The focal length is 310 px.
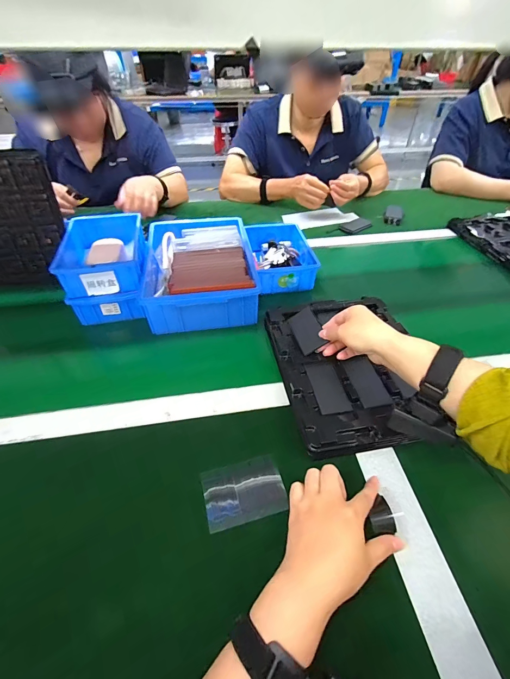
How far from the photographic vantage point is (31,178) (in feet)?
1.88

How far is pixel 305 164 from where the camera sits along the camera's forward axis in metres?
1.05

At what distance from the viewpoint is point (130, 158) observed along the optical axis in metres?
0.97

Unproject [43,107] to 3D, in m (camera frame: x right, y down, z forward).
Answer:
(-0.490, -0.537, 0.726)

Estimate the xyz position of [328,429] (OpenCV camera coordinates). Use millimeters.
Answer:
(93, 114, 395)

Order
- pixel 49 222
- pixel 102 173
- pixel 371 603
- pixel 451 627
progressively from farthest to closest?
pixel 102 173 → pixel 49 222 → pixel 371 603 → pixel 451 627

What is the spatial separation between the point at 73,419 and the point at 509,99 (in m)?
1.51

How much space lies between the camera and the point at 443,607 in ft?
0.97

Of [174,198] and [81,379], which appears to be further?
[81,379]

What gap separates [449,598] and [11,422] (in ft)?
1.84

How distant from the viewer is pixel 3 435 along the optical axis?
0.42 metres

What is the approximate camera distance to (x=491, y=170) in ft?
3.56

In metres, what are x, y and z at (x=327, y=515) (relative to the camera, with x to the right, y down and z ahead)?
(0.071, 0.174, 0.310)

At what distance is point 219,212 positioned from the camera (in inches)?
38.12

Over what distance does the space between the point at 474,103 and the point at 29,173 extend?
1308 millimetres

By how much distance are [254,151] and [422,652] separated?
1139 millimetres

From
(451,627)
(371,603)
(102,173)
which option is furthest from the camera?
(102,173)

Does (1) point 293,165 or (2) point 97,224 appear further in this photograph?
(1) point 293,165

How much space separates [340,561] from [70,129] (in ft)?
3.75

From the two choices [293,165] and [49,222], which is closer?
[49,222]

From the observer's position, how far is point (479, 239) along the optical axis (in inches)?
31.20

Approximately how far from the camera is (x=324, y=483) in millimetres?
343

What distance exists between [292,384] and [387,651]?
284 millimetres
